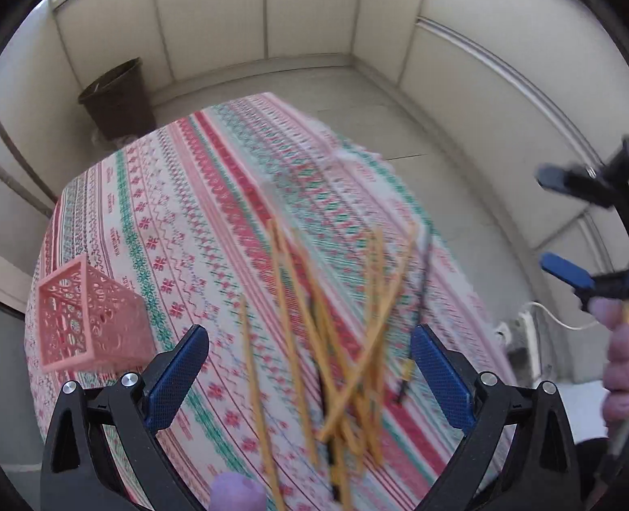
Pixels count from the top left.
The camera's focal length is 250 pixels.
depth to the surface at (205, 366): 18.7 centimeters
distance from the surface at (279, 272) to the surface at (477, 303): 21.0 centimeters
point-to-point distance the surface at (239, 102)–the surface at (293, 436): 45.6 centimeters
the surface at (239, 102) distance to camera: 34.7 centimeters
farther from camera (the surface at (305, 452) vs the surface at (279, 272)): The surface at (279, 272)
